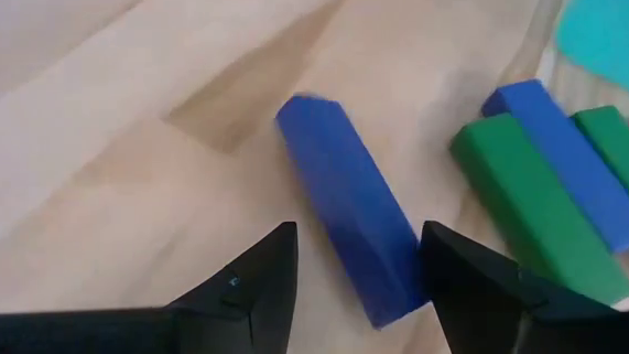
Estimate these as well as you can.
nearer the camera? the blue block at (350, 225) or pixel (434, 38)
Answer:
the blue block at (350, 225)
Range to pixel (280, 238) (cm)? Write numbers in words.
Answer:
nine centimetres
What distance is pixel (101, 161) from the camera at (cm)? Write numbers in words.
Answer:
twelve centimetres
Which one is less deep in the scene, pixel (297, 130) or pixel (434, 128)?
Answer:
pixel (297, 130)
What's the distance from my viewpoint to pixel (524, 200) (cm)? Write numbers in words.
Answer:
eleven centimetres
